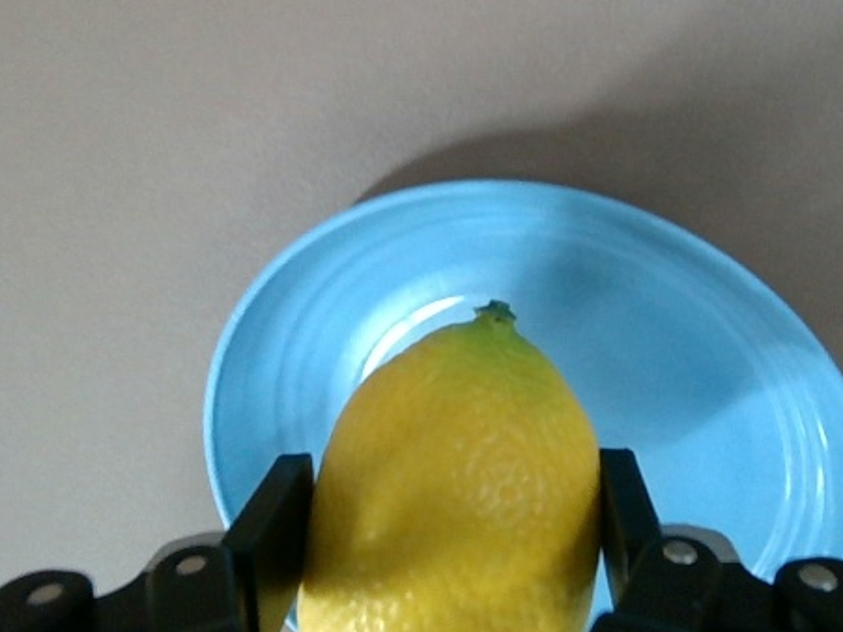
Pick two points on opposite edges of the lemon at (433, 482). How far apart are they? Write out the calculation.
True span ≈ 5.4 cm
Opposite edges: (318, 482), (599, 482)
Span in the image = 599 − 318 = 281 px
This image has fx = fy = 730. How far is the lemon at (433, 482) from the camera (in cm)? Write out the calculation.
Distance from the camera = focal length × true span ÷ span in the image = 730 × 5.4 ÷ 281 = 14.0 cm
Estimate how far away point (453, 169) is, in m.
0.205
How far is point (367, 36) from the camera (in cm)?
20.0
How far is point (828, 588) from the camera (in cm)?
10.1
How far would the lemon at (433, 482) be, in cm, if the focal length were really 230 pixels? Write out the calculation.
Distance from the camera = focal length × true span ÷ span in the image = 230 × 5.4 ÷ 281 = 4.4 cm
